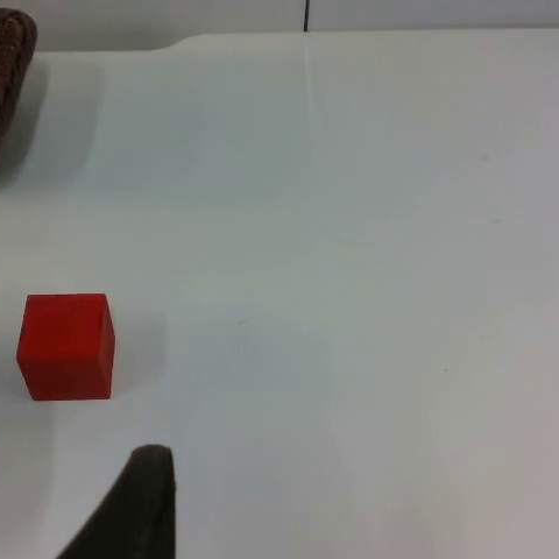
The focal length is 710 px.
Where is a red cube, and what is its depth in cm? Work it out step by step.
Position in the image: (65, 344)
Opposite edges: (64, 295), (66, 399)
Apparent size = √((66 - 64)² + (399 - 295)²) = 104 px
Physical size ≈ 6.5 cm
Distance = focal length × physical size / apparent size = 710 × 6.5 / 104 = 44.4 cm
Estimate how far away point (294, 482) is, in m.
0.404
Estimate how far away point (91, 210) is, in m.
0.559
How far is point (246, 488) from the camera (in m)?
0.402
